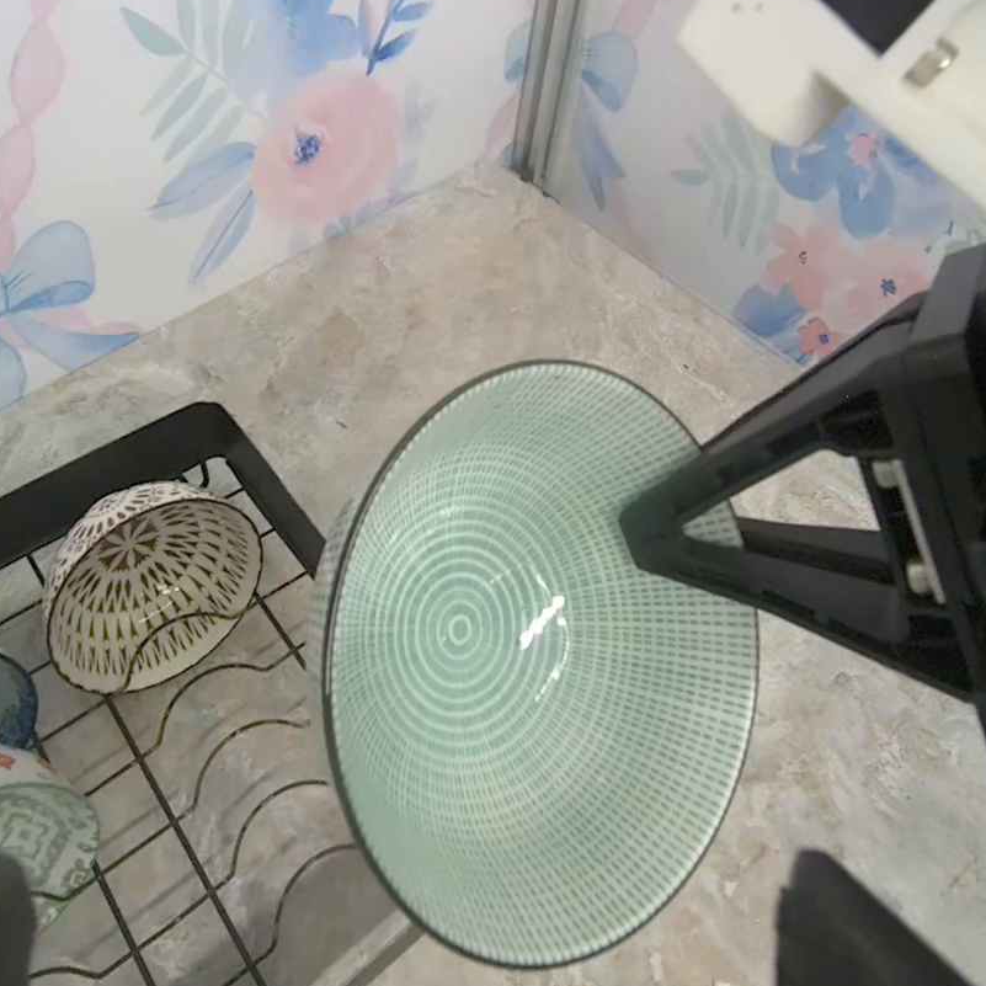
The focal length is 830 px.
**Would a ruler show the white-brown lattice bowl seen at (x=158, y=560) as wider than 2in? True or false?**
true

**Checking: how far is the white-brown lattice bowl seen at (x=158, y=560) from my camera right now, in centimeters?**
About 46cm from the camera.

